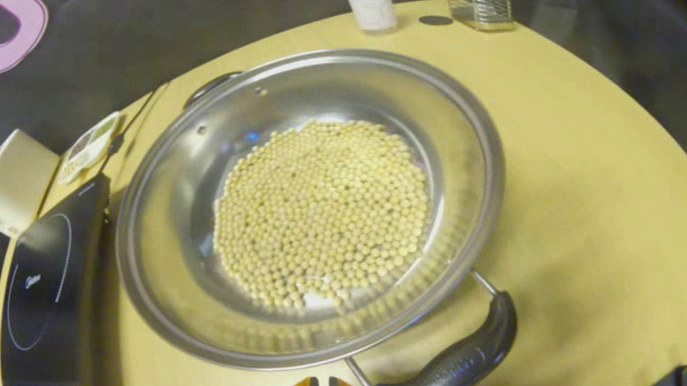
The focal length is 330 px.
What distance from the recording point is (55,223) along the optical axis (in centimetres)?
29.5

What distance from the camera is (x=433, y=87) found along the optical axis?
0.741 ft

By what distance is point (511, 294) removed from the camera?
0.182 m

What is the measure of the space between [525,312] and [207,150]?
0.308 meters

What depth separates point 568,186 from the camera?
0.220m

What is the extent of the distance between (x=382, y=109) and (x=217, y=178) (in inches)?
6.70

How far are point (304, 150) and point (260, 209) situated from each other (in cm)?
7.6

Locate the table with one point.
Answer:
(608, 190)

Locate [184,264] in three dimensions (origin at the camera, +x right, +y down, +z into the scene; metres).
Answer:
(-0.128, 0.061, 0.228)

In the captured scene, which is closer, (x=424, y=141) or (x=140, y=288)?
(x=140, y=288)

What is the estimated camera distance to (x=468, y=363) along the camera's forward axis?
0.135 meters

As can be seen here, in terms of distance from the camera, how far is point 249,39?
1.793 feet

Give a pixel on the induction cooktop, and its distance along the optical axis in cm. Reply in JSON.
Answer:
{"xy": [51, 309], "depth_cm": 21.1}

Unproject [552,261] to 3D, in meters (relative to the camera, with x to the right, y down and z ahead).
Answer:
(0.150, 0.046, 0.188)

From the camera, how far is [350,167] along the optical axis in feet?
0.902

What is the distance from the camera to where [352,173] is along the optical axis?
0.270 m

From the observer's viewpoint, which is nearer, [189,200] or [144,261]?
[144,261]

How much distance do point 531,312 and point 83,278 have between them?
0.392 m

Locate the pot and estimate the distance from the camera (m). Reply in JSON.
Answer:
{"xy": [310, 208], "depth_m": 0.262}
